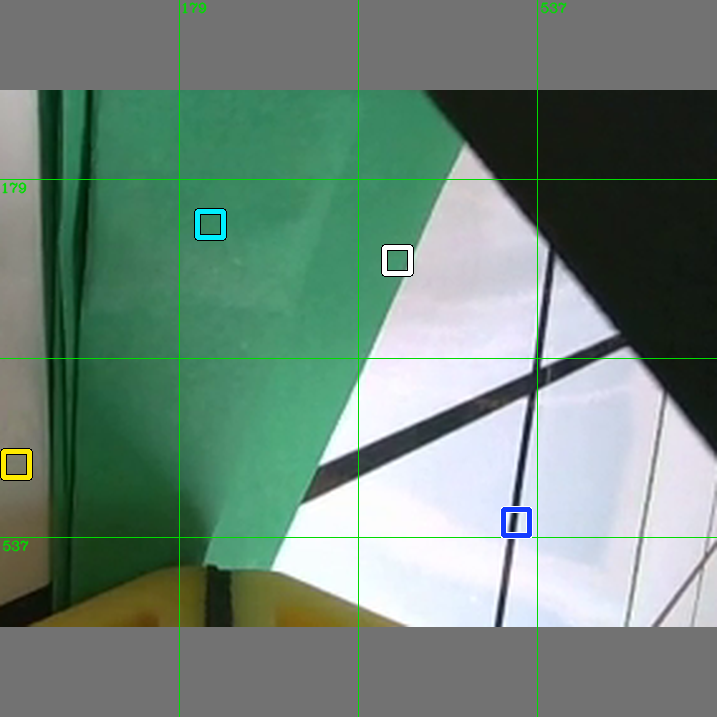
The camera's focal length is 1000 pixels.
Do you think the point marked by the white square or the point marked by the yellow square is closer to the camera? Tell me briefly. The point marked by the yellow square is in front.
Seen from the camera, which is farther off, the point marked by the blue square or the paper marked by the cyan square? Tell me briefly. The point marked by the blue square is the farther one.
